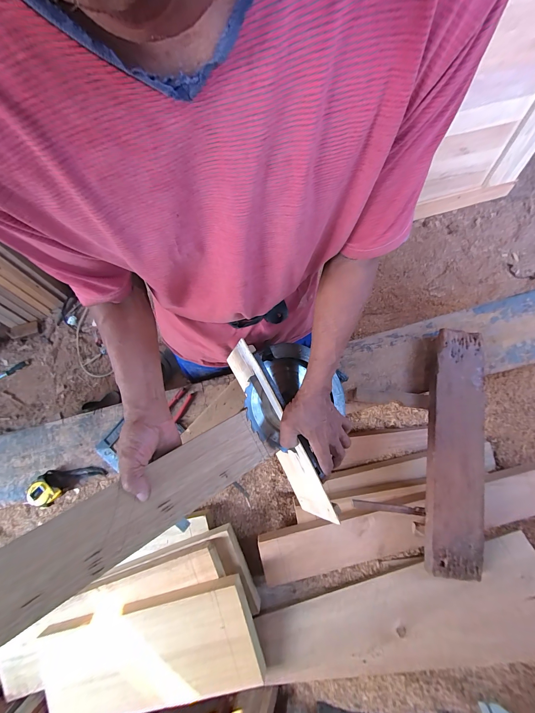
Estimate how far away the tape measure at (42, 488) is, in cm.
66.2
